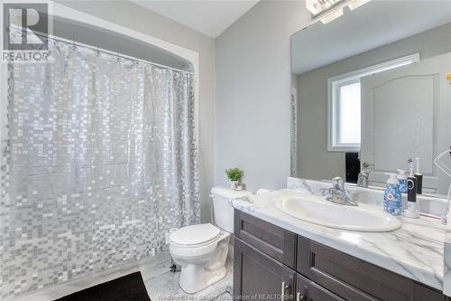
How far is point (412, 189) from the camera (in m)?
0.914
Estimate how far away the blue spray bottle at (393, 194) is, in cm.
93.1
